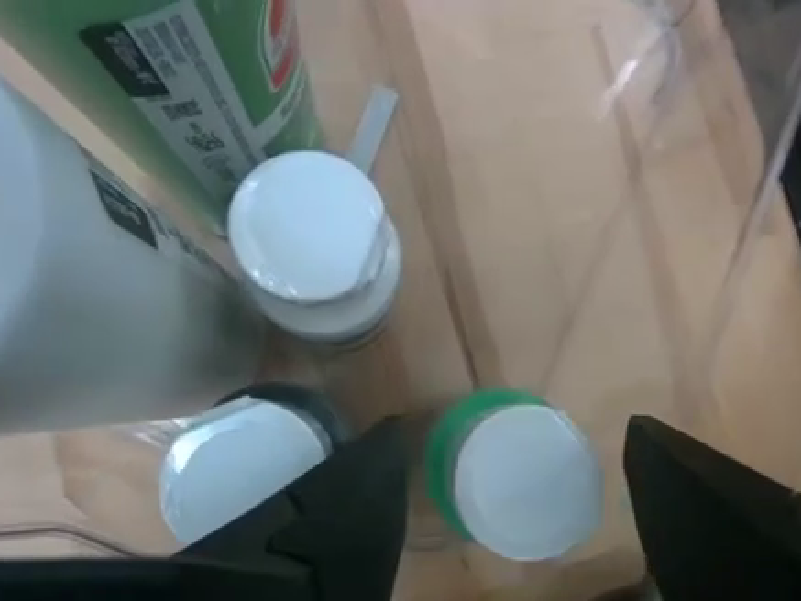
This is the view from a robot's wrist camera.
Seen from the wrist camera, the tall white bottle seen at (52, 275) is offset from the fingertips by 0.059m left.
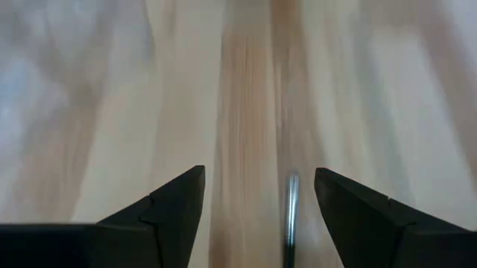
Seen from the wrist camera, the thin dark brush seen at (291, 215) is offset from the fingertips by 0.023m right.
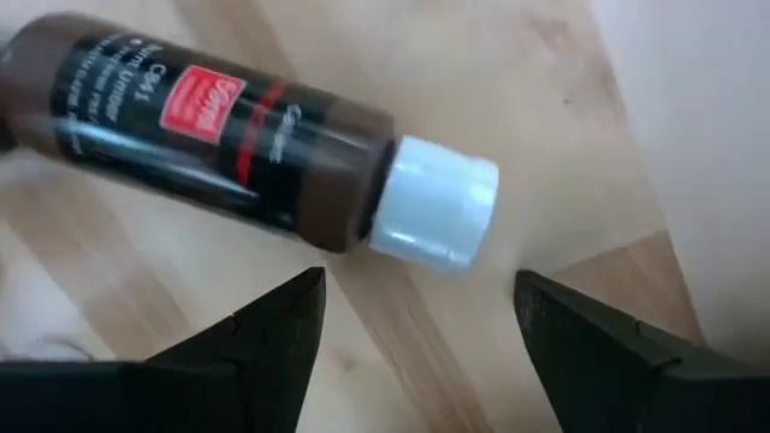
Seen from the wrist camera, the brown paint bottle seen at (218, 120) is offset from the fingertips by 0.045m left.
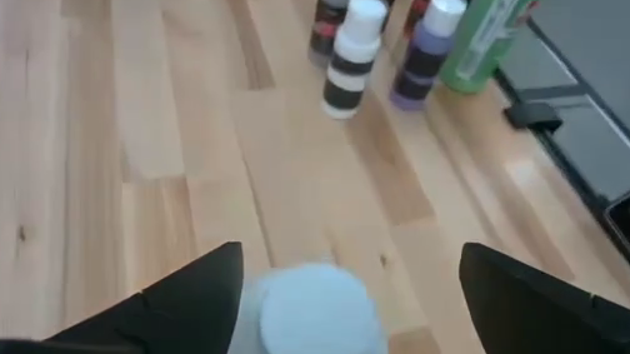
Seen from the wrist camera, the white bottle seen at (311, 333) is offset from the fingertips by 0.013m left.
